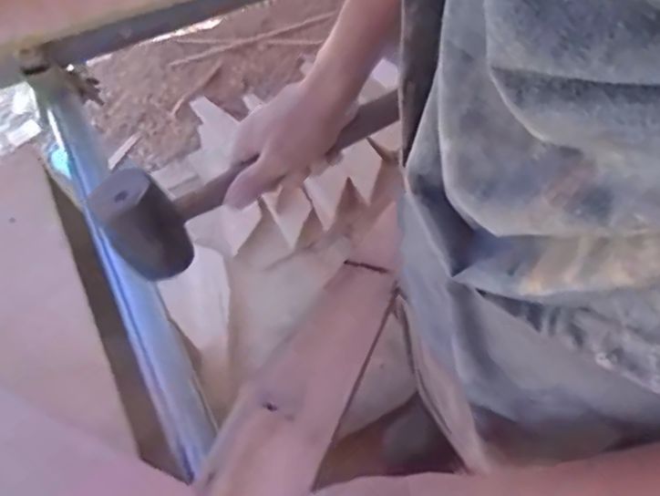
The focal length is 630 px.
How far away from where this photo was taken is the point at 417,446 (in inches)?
49.34

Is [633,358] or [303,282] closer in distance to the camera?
[633,358]

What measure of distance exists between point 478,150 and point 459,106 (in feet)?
0.063

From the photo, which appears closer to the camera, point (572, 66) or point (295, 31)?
point (572, 66)

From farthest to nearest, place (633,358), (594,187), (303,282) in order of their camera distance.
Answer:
1. (303,282)
2. (633,358)
3. (594,187)

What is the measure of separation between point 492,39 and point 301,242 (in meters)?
1.310

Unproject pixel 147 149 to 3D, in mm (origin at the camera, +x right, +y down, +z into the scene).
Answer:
(-490, -265, 1674)

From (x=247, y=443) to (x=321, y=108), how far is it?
0.986 feet

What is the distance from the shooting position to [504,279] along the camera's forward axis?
0.269 m

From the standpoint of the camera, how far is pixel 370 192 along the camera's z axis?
1.522m

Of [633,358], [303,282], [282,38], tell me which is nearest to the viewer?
[633,358]

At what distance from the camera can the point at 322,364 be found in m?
0.598

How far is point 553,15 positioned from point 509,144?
70mm

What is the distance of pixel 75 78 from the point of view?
0.803 m

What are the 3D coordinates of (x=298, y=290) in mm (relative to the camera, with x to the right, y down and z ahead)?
(-72, 97, 1434)

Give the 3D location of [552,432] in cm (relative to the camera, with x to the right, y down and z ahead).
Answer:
(17.1, 14.2, 48.0)

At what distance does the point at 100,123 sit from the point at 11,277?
3.595ft

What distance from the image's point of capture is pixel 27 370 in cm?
65.9

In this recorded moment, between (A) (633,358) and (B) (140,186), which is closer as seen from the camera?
(A) (633,358)

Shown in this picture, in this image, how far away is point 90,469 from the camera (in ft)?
2.042

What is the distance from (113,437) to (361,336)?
0.273 meters

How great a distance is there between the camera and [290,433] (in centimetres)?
56.0

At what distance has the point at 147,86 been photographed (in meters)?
1.715
